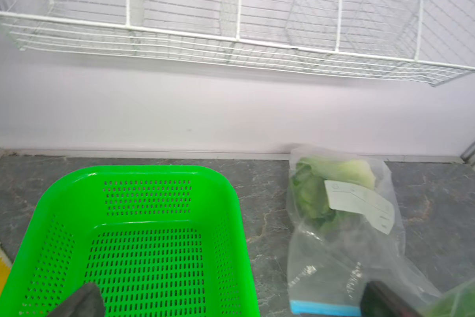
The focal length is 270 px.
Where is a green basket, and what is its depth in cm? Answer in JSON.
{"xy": [141, 231], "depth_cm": 44.0}
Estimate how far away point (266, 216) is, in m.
0.505
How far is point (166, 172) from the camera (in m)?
0.411
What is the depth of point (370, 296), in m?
0.091
